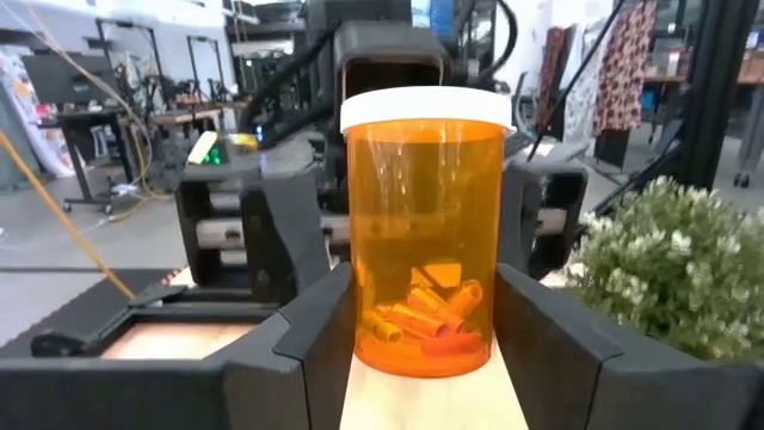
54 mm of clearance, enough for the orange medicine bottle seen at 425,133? yes
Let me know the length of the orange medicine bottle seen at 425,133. about 66 mm
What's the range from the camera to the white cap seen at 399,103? about 86 mm
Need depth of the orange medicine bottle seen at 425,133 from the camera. about 85 mm
